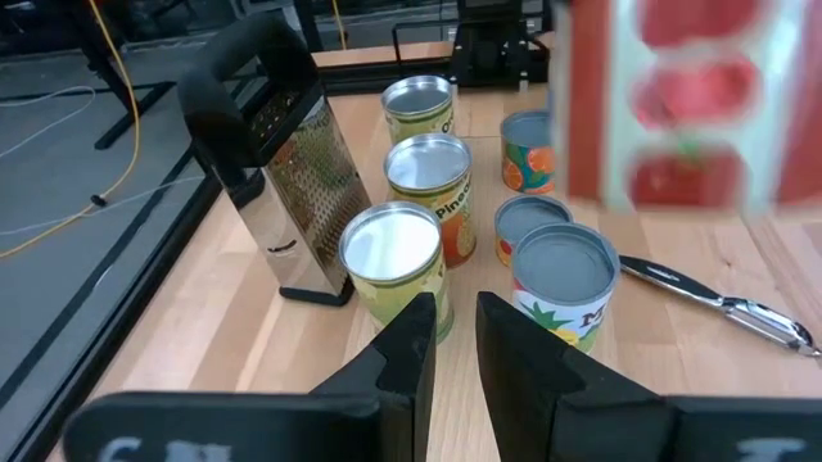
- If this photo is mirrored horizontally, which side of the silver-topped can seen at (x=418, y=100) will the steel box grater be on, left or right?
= right
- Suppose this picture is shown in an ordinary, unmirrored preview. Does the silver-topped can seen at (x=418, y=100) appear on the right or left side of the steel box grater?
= right
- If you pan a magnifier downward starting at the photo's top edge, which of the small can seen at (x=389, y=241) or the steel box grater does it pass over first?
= the steel box grater
